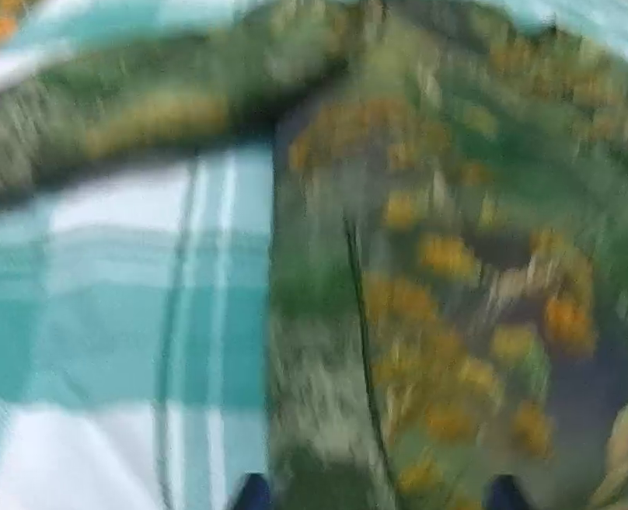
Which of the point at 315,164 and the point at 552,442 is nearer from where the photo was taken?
the point at 552,442

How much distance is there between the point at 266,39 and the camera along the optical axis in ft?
1.095

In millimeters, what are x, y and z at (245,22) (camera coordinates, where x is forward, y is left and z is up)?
(369, 61, 198)

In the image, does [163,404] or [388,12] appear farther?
[388,12]

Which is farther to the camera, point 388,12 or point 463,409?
point 388,12

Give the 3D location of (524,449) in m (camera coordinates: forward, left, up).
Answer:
(0.152, -0.076, -0.069)

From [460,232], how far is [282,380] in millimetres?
117

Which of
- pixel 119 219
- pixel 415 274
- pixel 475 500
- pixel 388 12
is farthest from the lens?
pixel 388 12

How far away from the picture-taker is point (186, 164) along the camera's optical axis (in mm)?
281

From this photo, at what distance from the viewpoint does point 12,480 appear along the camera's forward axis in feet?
0.451

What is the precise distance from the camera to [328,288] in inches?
7.66

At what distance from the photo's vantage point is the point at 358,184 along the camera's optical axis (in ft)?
0.788

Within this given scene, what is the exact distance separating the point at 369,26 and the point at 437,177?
0.616ft

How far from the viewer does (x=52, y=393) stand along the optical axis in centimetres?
18.3

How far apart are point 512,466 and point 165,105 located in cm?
26.6

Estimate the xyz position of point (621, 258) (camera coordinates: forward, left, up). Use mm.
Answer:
(234, -172, 6)

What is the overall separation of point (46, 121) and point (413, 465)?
0.932 feet

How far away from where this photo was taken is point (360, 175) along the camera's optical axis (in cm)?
24.6

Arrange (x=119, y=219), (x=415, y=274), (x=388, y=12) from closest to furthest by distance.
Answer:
(x=415, y=274) → (x=119, y=219) → (x=388, y=12)

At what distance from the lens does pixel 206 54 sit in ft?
1.079

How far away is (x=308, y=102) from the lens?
30.6 cm

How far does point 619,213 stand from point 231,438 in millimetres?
268
